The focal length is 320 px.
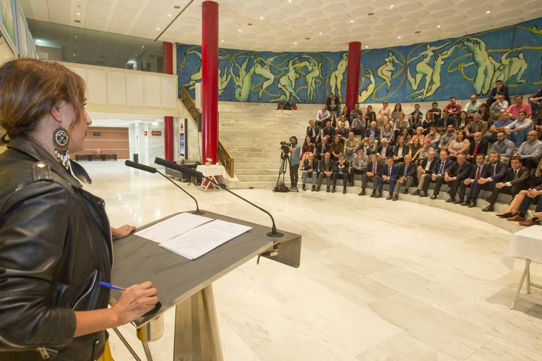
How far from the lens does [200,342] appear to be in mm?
1358

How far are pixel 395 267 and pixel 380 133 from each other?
6855mm

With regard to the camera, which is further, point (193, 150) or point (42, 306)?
point (193, 150)

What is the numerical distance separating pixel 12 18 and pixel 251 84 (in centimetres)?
1015

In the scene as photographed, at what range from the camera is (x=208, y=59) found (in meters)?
8.81

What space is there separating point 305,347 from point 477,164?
20.8 ft

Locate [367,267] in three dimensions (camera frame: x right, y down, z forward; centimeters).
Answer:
(104, 95, 349)

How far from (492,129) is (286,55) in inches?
367

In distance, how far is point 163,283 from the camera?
846mm

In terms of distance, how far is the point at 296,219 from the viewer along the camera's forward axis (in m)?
5.54

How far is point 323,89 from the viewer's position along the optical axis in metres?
14.9

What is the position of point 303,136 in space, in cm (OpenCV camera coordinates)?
(131, -176, 1324)

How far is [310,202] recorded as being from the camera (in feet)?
23.7

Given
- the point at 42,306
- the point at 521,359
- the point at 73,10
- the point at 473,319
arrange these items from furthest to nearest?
1. the point at 73,10
2. the point at 473,319
3. the point at 521,359
4. the point at 42,306

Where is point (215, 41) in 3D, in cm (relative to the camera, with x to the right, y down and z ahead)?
(-152, -376, 887)

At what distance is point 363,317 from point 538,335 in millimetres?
1246

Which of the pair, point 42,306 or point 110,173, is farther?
point 110,173

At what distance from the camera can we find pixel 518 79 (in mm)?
10191

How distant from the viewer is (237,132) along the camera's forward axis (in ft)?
41.0

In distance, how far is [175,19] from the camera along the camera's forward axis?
1031 centimetres

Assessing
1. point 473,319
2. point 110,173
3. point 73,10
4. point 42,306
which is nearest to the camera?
point 42,306

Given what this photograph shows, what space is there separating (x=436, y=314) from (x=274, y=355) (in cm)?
142
